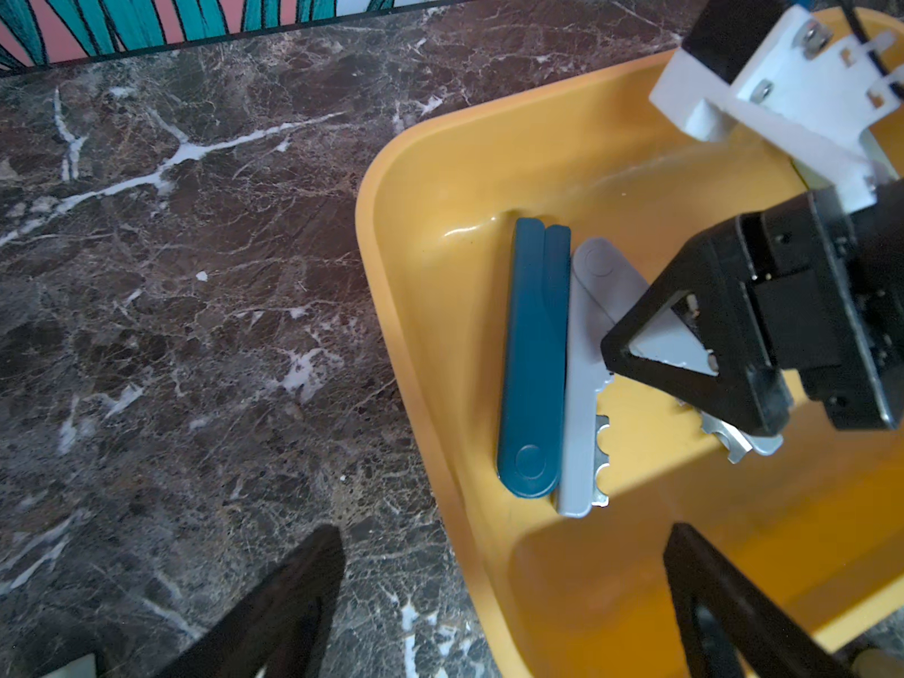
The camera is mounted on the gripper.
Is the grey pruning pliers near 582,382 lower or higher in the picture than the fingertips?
higher
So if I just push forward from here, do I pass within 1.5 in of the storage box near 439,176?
nope
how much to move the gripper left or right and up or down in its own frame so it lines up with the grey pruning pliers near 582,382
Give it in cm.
4.2 cm to the right, 2.6 cm down
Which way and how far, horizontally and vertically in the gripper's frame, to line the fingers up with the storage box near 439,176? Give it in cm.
3.3 cm to the left, 6.4 cm up
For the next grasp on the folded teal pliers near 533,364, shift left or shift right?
right
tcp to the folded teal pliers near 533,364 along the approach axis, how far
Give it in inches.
4.2 in
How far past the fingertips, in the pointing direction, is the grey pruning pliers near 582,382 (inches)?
4.1 in
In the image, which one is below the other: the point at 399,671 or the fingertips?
the point at 399,671
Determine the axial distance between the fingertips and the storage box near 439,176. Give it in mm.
152 mm
